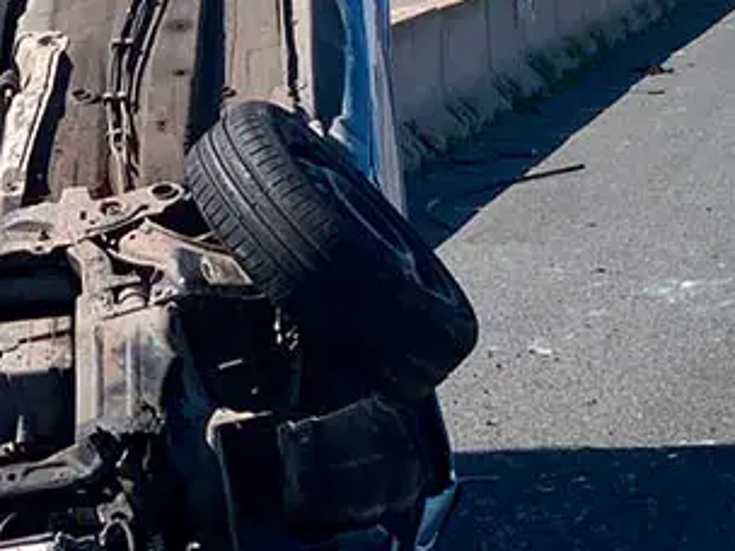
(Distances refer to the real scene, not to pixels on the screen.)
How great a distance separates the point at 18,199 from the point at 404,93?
8.61 meters

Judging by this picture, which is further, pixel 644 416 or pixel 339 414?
pixel 644 416

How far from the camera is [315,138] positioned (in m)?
4.95

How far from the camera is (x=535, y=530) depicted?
6776 millimetres

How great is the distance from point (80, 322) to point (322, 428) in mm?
494

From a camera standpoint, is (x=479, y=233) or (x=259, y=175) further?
(x=479, y=233)

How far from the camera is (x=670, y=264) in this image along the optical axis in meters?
10.8

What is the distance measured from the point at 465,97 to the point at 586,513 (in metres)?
8.86

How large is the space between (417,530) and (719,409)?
3.29 meters

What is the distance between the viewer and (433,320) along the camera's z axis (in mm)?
4767

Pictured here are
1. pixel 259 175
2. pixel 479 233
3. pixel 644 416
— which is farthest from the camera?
pixel 479 233

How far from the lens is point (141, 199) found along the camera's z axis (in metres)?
5.02

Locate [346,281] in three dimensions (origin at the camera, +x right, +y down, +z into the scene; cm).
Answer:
(-4, 1, 464)

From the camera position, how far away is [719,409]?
8061 mm

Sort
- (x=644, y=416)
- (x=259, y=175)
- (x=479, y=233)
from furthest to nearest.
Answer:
(x=479, y=233) > (x=644, y=416) > (x=259, y=175)

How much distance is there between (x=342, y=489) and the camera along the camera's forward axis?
4.73 m

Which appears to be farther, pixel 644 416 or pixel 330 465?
pixel 644 416

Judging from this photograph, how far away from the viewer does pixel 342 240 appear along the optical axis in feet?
15.2

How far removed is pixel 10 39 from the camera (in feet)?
18.4

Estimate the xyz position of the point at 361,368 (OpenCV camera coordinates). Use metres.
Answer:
(-0.01, 0.18, 4.79)

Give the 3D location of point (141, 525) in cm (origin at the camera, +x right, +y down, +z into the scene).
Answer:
(-38, 43, 433)

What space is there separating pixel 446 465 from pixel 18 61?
128 cm

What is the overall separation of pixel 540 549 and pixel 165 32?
6.37ft
